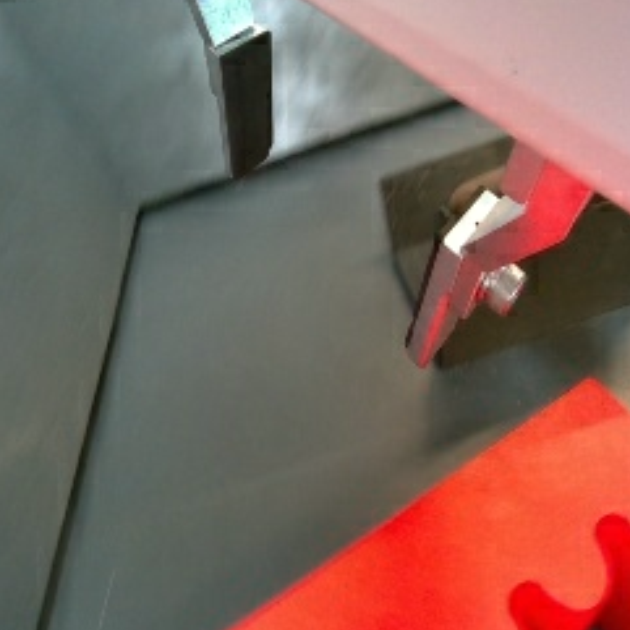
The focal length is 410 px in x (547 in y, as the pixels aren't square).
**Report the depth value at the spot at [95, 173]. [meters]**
The spot at [95, 173] sits about 0.368 meters away.

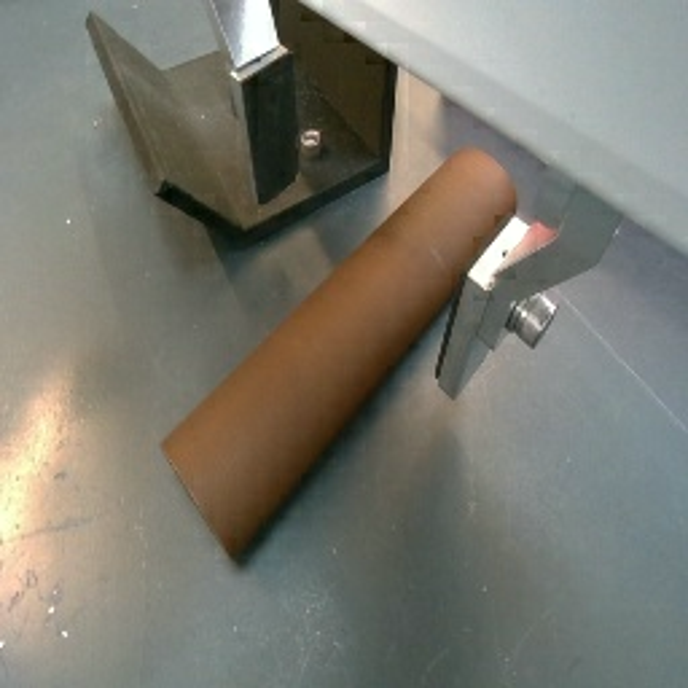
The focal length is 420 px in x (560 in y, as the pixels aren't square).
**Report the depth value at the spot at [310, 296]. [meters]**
The spot at [310, 296] sits about 0.146 meters away.

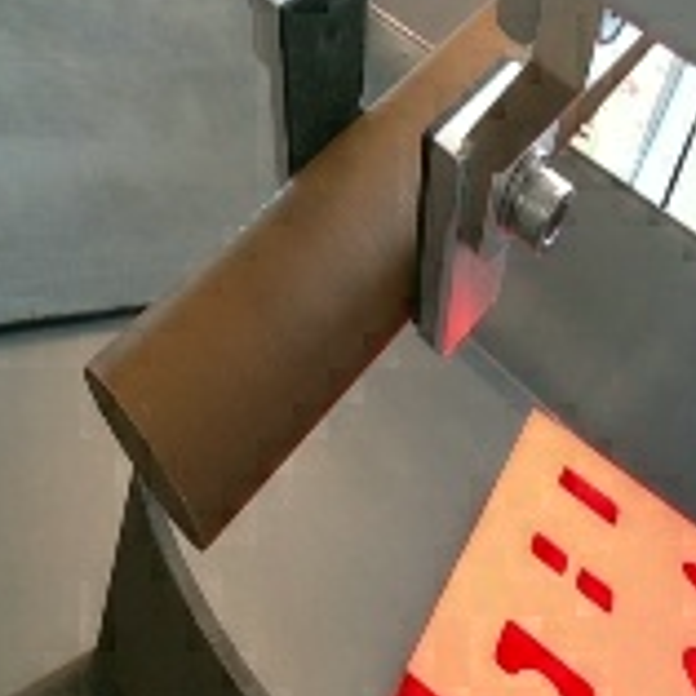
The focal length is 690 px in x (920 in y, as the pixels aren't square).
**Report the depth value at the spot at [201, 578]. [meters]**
The spot at [201, 578] sits about 0.310 meters away.

